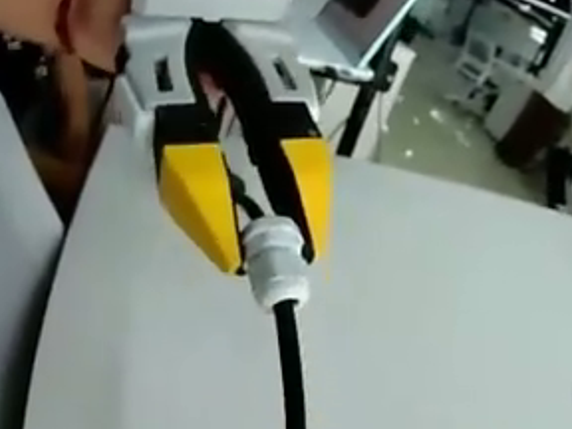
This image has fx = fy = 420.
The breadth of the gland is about 0.018 m.
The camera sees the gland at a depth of 0.121 m.
